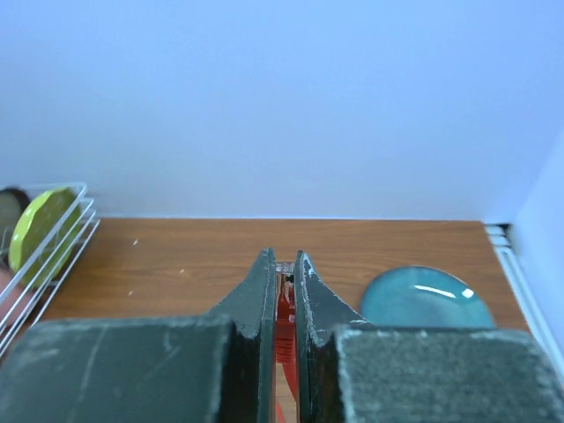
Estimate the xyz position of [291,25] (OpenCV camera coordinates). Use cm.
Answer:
(0.3, -27.8, 50.1)

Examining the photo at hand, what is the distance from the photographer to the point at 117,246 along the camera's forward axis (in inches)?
29.91

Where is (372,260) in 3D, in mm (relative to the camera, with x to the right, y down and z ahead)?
(165, 86, 687)

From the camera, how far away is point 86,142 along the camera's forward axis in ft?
2.229

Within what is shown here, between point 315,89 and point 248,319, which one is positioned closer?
point 248,319

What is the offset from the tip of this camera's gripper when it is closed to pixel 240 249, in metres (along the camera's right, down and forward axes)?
(-0.101, 0.051, 0.580)

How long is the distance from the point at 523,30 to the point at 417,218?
0.382 metres

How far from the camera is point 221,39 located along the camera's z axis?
522 millimetres

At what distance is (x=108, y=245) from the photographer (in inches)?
30.07

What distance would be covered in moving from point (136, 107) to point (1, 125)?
0.295m

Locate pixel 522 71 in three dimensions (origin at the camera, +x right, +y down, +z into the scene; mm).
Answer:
(353, -220, 519)

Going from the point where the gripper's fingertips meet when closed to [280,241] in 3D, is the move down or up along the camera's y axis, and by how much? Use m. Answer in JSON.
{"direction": "down", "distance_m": 0.033}

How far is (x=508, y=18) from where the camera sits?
47.1cm

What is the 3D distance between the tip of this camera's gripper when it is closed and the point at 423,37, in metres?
0.487

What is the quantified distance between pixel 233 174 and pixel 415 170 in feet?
1.169

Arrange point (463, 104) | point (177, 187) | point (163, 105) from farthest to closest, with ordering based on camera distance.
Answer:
1. point (177, 187)
2. point (163, 105)
3. point (463, 104)

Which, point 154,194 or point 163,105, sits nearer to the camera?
point 163,105

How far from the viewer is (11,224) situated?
0.696 metres

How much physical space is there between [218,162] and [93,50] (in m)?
0.273

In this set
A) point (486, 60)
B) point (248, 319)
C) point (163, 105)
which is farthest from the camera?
point (163, 105)

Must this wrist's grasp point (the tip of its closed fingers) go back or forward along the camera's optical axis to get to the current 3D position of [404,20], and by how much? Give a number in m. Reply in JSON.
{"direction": "forward", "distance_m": 0.335}

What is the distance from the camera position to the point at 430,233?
729 millimetres

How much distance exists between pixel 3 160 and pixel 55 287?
30.9 centimetres

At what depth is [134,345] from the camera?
3.2 centimetres

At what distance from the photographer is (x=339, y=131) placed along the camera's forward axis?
0.617 meters

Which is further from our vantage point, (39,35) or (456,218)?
(456,218)

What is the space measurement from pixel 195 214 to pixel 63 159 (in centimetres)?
29.2
